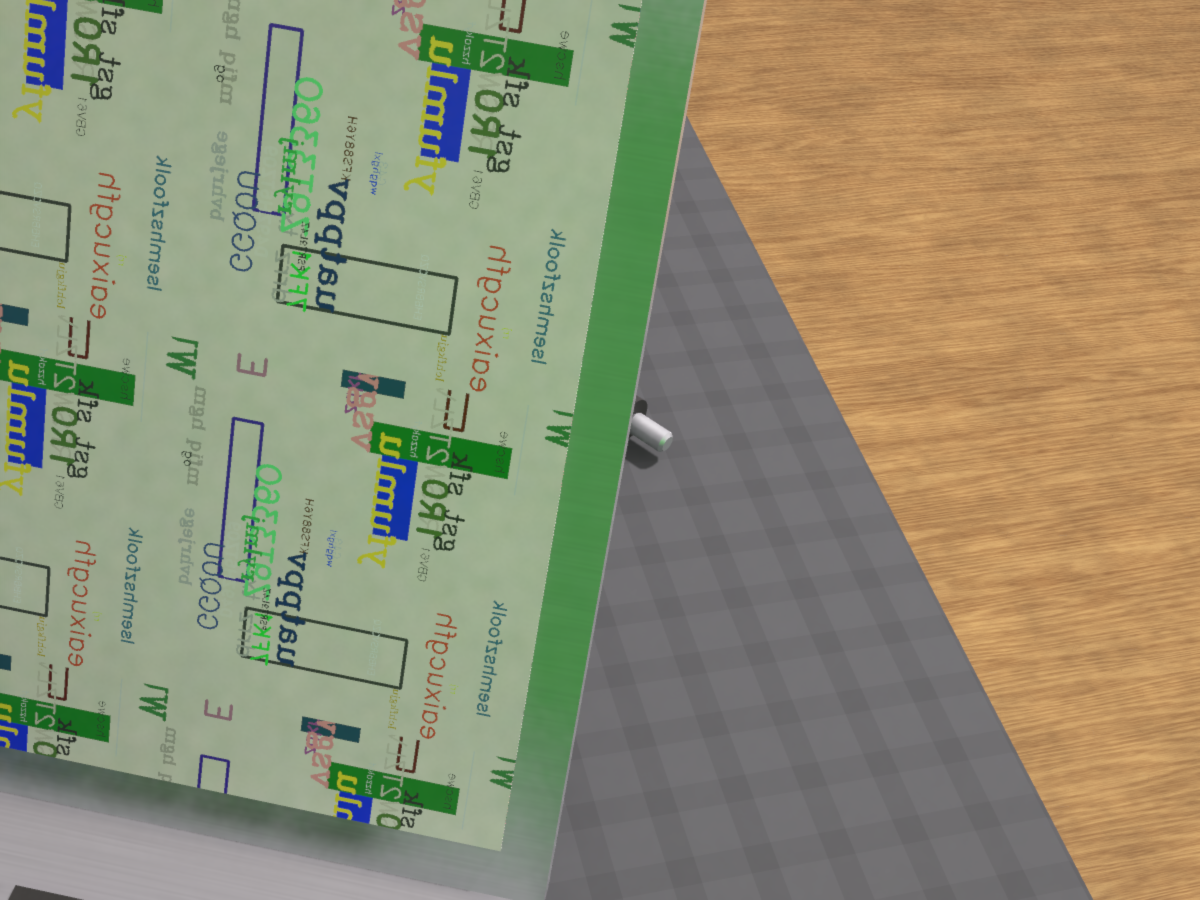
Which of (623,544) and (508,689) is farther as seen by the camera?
(623,544)

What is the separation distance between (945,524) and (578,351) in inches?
56.74

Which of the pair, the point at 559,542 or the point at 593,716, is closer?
the point at 559,542

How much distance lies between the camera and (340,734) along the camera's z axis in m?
0.272

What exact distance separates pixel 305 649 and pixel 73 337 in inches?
2.54

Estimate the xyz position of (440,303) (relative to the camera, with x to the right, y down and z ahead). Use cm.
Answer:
(-2.5, -2.3, 24.7)

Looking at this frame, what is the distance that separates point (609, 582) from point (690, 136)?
182 mm

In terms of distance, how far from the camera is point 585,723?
32.2 centimetres

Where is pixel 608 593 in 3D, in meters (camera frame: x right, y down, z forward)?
(0.002, 0.032, 0.347)

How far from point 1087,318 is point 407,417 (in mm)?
1775

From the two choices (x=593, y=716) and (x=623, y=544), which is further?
(x=623, y=544)

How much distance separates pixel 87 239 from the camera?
25.1cm

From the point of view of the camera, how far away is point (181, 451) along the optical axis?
0.853 feet

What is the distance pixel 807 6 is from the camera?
7.840 ft

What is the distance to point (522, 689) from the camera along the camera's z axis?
0.871ft

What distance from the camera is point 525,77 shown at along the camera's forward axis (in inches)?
9.26

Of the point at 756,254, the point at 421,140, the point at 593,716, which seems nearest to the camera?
the point at 421,140

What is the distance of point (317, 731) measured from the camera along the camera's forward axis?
0.895 ft

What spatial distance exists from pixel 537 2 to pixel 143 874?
6.44 inches

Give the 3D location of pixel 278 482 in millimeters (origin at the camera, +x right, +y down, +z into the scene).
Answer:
(-53, 5, 260)

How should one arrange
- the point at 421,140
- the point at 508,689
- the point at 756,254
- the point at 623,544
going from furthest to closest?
the point at 756,254 > the point at 623,544 > the point at 508,689 > the point at 421,140

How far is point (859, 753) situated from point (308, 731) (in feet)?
0.381

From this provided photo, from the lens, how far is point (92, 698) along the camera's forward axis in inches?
10.86
